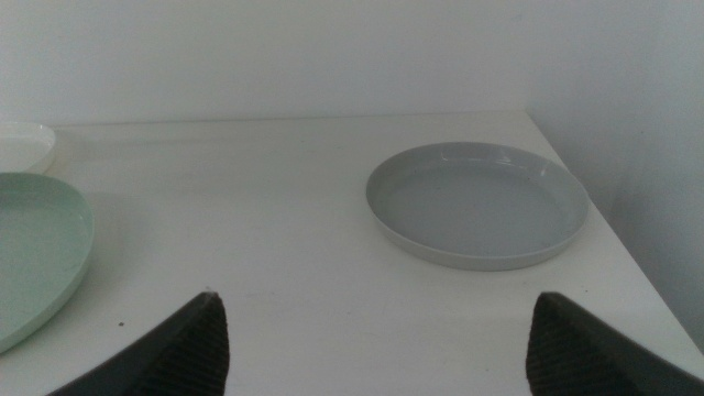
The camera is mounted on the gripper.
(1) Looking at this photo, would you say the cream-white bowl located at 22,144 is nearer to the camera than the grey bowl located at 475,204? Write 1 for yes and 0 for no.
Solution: 0
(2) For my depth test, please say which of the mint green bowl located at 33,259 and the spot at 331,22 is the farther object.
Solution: Looks like the spot at 331,22.
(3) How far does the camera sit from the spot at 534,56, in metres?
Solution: The spot at 534,56 sits about 0.585 metres away.
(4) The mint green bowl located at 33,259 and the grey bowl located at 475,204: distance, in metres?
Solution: 0.362 metres
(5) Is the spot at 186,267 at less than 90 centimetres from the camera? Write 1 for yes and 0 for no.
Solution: 1
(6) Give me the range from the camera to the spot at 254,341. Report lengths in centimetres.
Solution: Depth: 31.9 centimetres.
